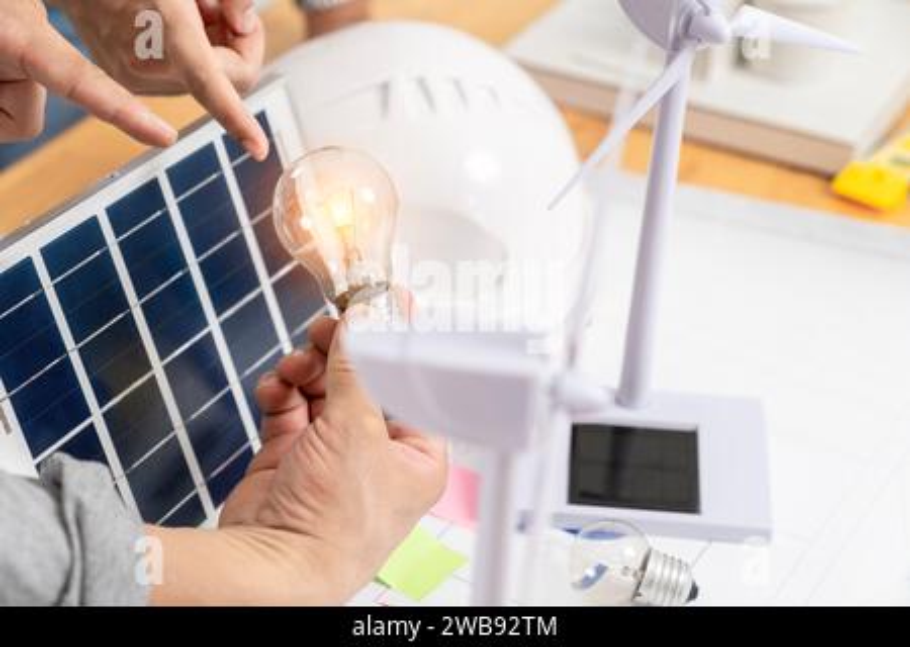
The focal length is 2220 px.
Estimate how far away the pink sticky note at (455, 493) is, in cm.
113.4
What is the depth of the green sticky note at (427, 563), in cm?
111.1
